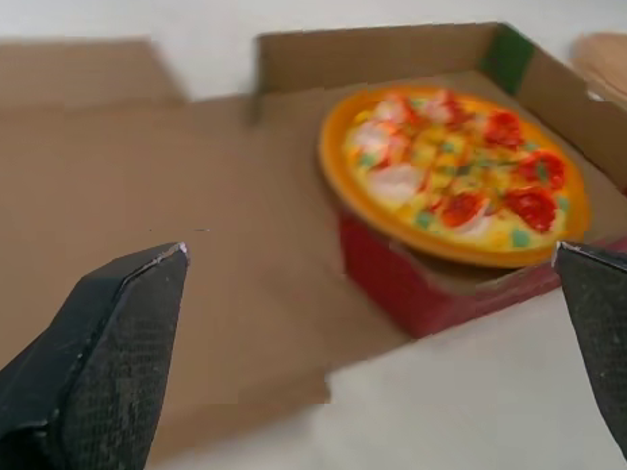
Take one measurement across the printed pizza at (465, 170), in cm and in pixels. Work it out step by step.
Physical span ≈ 13.3 cm
Opposite edges: (346, 133), (569, 202)
Apparent span = √((569 - 346)² + (202 - 133)²) = 233 px
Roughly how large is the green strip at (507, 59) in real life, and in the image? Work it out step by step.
Physical span ≈ 4.0 cm
Opposite edges: (496, 83), (520, 34)
Apparent span = √((520 - 496)² + (83 - 34)²) = 55 px
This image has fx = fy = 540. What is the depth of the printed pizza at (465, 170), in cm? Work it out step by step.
Depth = focal length · physical span / apparent span = 540 · 13.3 / 233 = 30.8 cm
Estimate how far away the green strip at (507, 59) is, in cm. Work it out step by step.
Depth = focal length · physical span / apparent span = 540 · 4.0 / 55 = 39.3 cm
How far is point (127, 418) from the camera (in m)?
0.07
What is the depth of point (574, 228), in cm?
29.5
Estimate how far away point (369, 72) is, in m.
0.39
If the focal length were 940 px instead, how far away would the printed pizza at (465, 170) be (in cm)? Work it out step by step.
Depth = focal length · physical span / apparent span = 940 · 13.3 / 233 = 53.7 cm
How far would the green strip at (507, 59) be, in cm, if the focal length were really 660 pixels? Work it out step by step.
Depth = focal length · physical span / apparent span = 660 · 4.0 / 55 = 48.0 cm
